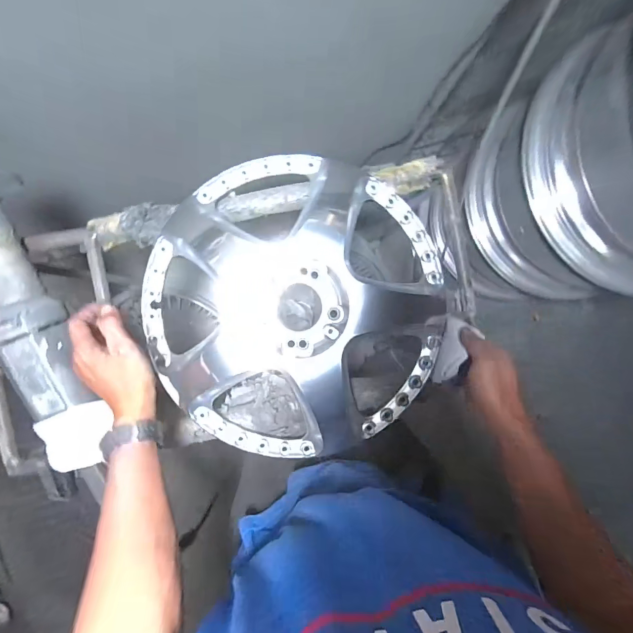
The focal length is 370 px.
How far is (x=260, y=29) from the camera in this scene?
2.245 ft

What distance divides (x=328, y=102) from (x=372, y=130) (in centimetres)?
10.8

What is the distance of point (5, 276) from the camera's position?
470mm

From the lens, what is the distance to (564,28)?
2.437 feet

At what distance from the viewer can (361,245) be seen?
1.813 ft

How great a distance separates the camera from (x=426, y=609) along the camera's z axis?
226 mm

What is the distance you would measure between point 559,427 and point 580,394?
0.20 metres

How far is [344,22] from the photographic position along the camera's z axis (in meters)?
0.69

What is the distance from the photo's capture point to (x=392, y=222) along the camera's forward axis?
532 mm

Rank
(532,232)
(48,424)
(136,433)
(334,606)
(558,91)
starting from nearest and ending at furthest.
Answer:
(334,606) → (136,433) → (48,424) → (558,91) → (532,232)

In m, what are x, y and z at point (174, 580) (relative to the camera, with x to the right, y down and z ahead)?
(-0.131, 0.243, 0.341)

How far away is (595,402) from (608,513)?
0.39 meters

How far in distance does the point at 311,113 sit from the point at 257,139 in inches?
4.96

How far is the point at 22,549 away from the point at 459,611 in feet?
5.00

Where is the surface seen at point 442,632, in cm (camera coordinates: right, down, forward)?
(7.1, 17.9, 20.9)

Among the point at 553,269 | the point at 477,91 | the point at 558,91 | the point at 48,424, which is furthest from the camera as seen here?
the point at 477,91

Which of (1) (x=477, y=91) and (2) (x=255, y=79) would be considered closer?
(2) (x=255, y=79)

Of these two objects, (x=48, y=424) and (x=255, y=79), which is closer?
(x=48, y=424)

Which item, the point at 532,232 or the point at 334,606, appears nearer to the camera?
the point at 334,606

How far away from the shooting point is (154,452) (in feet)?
1.31

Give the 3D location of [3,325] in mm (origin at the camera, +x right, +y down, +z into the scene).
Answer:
(-379, 10, 448)

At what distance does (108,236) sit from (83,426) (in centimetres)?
27.3

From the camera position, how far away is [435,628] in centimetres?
21.3
